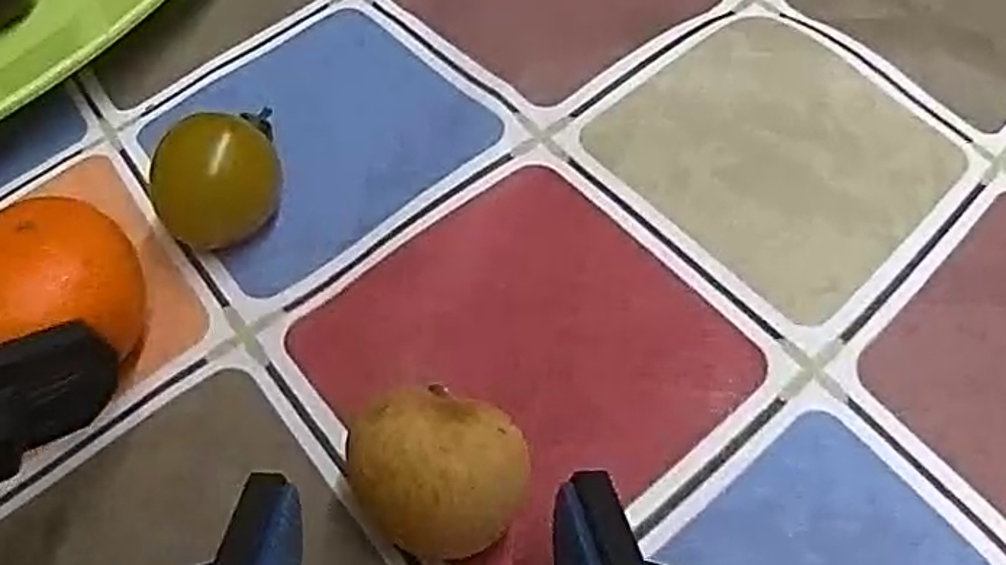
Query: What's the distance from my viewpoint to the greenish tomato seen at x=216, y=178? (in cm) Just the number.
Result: 17.1
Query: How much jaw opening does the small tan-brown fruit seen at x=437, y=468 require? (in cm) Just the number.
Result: 2.8
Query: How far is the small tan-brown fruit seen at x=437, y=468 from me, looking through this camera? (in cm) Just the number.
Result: 12.5
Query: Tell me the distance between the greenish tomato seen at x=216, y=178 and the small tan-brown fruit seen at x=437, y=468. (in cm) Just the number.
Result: 7.7
